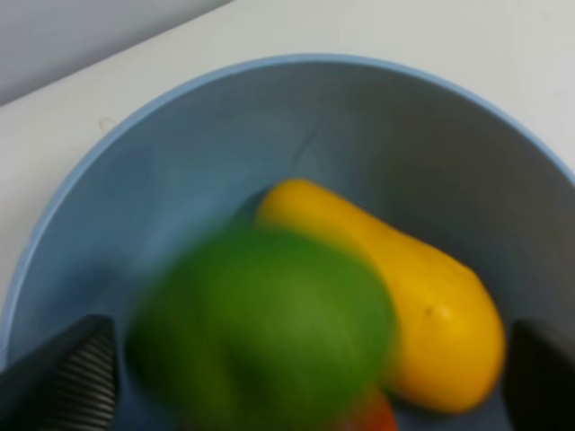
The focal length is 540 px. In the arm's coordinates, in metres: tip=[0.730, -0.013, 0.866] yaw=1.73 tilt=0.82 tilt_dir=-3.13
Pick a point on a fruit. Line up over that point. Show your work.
Fruit: at (447, 368)
Going straight down, the gripper lands at: (255, 400)
Gap right in the picture ≈ 0.050 m
Gap up in the picture ≈ 0.002 m
Picture right, in the arm's axes = (cos(yaw), sin(yaw)) = (cos(1.73), sin(1.73)) = (-0.159, 0.987)
Picture up, in the arm's axes = (-sin(yaw), cos(yaw)) = (-0.987, -0.159)
Move = gap right × picture right + gap up × picture up = 0.050 × (-0.159, 0.987) + 0.002 × (-0.987, -0.159) = (-0.010, 0.049) m
New position = tip + move = (0.730, -0.013) + (-0.010, 0.049) = (0.720, 0.036) m
Distance to move = √((-0.010)² + 0.049²) = 0.050 m
Lined up already (within 0.02 m)? 0.050 ≥ 0.02, so no
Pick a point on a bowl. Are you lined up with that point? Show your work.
Bowl: at (455, 152)
Going straight down, the gripper lands at: (255, 400)
Gap right in the picture ≈ 0.062 m
Gap up in the picture ≈ 0.078 m
Picture right, in the arm's axes = (cos(yaw), sin(yaw)) = (cos(1.73), sin(1.73)) = (-0.159, 0.987)
Picture up, in the arm's axes = (-sin(yaw), cos(yaw)) = (-0.987, -0.159)
Move = gap right × picture right + gap up × picture up = 0.062 × (-0.159, 0.987) + 0.078 × (-0.987, -0.159) = (-0.087, 0.049) m
New position = tip + move = (0.730, -0.013) + (-0.087, 0.049) = (0.643, 0.036) m
Distance to move = √((-0.087)² + 0.049²) = 0.100 m
Lined up (within 0.02 m)? 0.100 ≥ 0.02, so no
